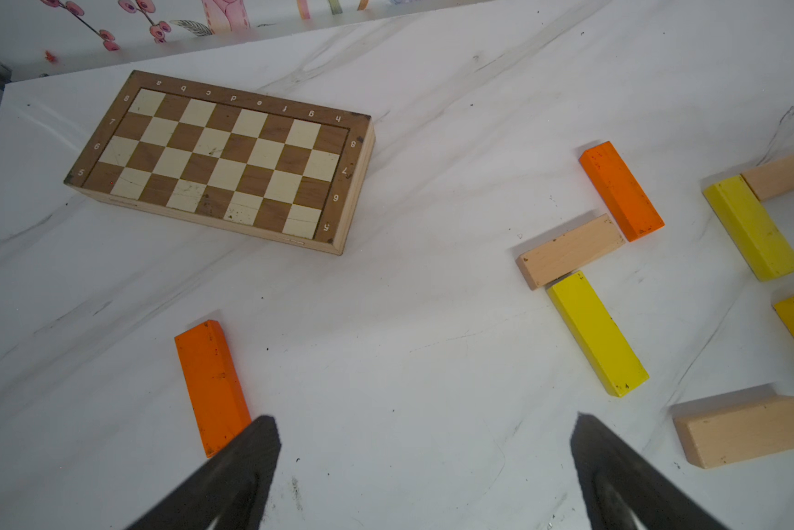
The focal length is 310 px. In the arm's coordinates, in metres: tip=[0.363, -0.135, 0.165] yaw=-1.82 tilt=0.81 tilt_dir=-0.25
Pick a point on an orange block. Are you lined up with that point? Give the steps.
Orange block: pixel (634, 213)
Where the gripper would land if lowered vertically: (426, 399)
Offset right in the image ≈ 0.183 m
Offset up in the image ≈ 0.141 m
Image right, in the arm's axes = (cos(yaw), sin(yaw)) = (cos(-1.82), sin(-1.82)) = (-0.247, -0.969)
Image up, in the arm's axes = (-sin(yaw), cos(yaw)) = (0.969, -0.247)
Move = offset right · image right + offset up · image up = 0.183 · (-0.247, -0.969) + 0.141 · (0.969, -0.247) = (0.091, -0.212) m
New position = tip + move = (0.363, -0.135) + (0.091, -0.212) = (0.454, -0.347) m
Length of the move = √(0.091² + (-0.212)²) = 0.231 m
Lined up (within 0.02 m)? 0.231 ≥ 0.02, so no
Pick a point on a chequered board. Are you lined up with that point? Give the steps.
Chequered board: pixel (196, 156)
Where the gripper would land if lowered vertically: (426, 399)
Offset right in the image ≈ -0.201 m
Offset up in the image ≈ 0.184 m
Image right, in the arm's axes = (cos(yaw), sin(yaw)) = (cos(-1.82), sin(-1.82)) = (-0.247, -0.969)
Image up, in the arm's axes = (-sin(yaw), cos(yaw)) = (0.969, -0.247)
Move = offset right · image right + offset up · image up = -0.201 · (-0.247, -0.969) + 0.184 · (0.969, -0.247) = (0.228, 0.149) m
New position = tip + move = (0.363, -0.135) + (0.228, 0.149) = (0.591, 0.014) m
Length of the move = √(0.228² + 0.149²) = 0.272 m
Lined up (within 0.02 m)? 0.272 ≥ 0.02, so no
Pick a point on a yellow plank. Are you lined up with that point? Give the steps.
Yellow plank: pixel (607, 349)
Where the gripper would land if lowered vertically: (426, 399)
Offset right in the image ≈ 0.139 m
Offset up in the image ≈ 0.033 m
Image right, in the arm's axes = (cos(yaw), sin(yaw)) = (cos(-1.82), sin(-1.82)) = (-0.247, -0.969)
Image up, in the arm's axes = (-sin(yaw), cos(yaw)) = (0.969, -0.247)
Move = offset right · image right + offset up · image up = 0.139 · (-0.247, -0.969) + 0.033 · (0.969, -0.247) = (-0.002, -0.143) m
New position = tip + move = (0.363, -0.135) + (-0.002, -0.143) = (0.361, -0.278) m
Length of the move = √((-0.002)² + (-0.143)²) = 0.143 m
Lined up (within 0.02 m)? 0.143 ≥ 0.02, so no
